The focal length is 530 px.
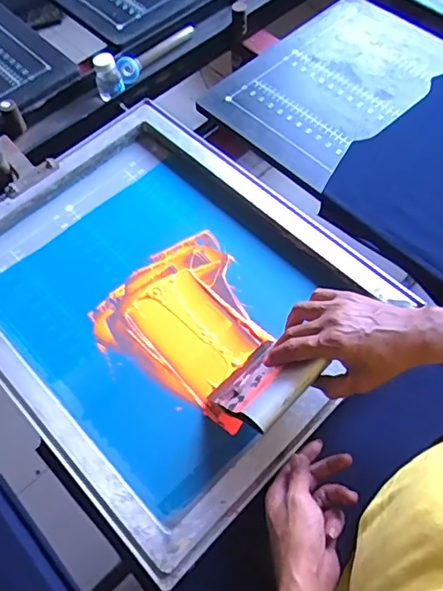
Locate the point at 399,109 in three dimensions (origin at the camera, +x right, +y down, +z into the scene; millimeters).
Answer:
(276, -288, 812)

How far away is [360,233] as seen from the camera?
27.54 inches

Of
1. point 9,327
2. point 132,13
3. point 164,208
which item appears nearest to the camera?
point 9,327

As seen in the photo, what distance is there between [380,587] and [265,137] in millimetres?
611

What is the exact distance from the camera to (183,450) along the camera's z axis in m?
0.584

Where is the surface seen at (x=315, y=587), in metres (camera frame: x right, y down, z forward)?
(0.077, 0.239, 0.445)

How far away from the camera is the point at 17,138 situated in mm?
794

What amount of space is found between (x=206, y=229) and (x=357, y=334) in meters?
0.294

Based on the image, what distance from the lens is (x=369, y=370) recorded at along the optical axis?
49.5cm

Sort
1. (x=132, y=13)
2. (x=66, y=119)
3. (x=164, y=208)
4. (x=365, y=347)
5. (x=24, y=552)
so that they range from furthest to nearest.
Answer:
(x=132, y=13)
(x=66, y=119)
(x=164, y=208)
(x=24, y=552)
(x=365, y=347)

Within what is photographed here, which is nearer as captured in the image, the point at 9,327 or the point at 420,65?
the point at 9,327

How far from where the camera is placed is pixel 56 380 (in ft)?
2.047

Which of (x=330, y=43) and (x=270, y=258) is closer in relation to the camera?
(x=270, y=258)

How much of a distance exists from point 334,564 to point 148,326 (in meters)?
0.328

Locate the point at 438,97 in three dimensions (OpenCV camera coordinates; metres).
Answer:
(0.344, -0.314, 0.826)

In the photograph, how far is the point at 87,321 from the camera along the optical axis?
66.0 centimetres

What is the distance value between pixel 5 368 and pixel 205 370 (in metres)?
0.228

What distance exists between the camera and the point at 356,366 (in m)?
0.496

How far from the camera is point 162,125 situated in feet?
2.555

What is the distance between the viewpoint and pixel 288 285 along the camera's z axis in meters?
0.657

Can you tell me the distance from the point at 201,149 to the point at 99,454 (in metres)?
0.436

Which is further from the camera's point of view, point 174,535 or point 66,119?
point 66,119

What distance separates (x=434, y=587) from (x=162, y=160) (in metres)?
0.617
